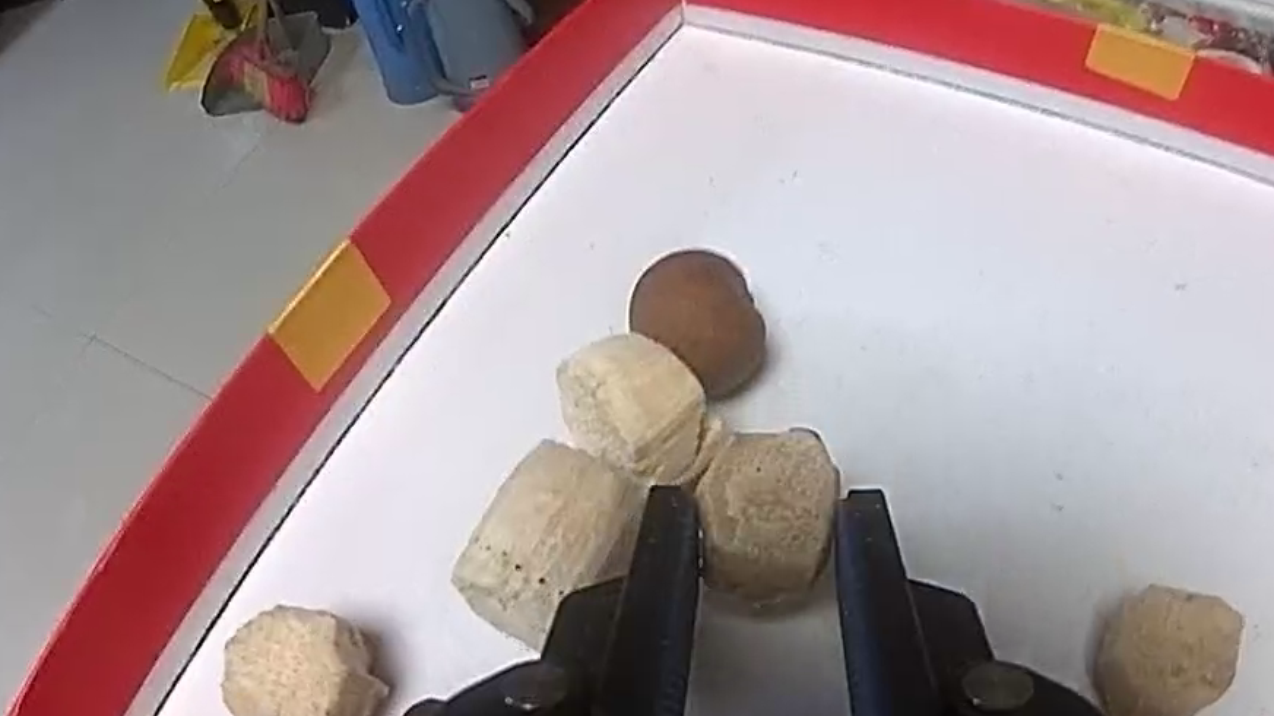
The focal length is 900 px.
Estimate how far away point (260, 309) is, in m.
1.27
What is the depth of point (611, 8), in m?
0.21
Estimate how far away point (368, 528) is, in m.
0.15
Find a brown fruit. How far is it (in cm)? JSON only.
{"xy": [697, 304], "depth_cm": 15.1}
